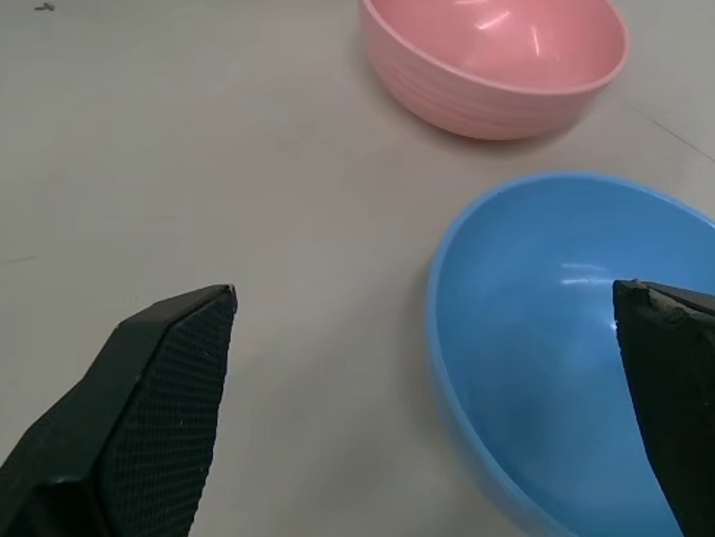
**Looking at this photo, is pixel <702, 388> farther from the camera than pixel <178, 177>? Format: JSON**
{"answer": false}

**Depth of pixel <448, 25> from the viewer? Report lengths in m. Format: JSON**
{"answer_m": 0.309}

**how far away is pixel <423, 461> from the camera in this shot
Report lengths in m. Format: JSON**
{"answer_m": 0.189}

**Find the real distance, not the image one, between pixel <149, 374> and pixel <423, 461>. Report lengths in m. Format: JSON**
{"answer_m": 0.139}

